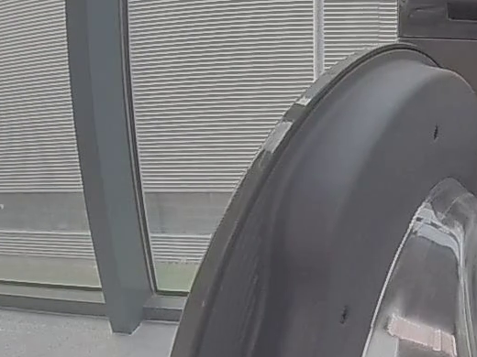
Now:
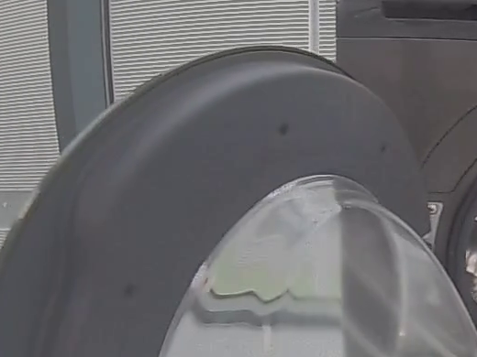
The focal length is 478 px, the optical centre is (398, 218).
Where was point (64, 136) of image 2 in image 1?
[83, 137]
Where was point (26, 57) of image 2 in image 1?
[40, 56]
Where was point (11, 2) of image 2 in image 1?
[24, 0]
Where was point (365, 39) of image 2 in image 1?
[430, 40]
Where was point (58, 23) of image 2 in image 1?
[76, 21]
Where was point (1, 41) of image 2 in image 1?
[13, 41]
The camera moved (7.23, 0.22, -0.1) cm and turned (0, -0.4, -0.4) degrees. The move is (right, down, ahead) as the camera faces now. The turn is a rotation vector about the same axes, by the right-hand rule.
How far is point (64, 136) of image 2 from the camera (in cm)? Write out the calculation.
Match in image 1: (83, 137)
Lens distortion: too large to triangulate
Depth: about 103.7 cm
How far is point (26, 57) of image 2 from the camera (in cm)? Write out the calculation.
Match in image 1: (40, 56)
Lens distortion: too large to triangulate
Depth: about 109.7 cm
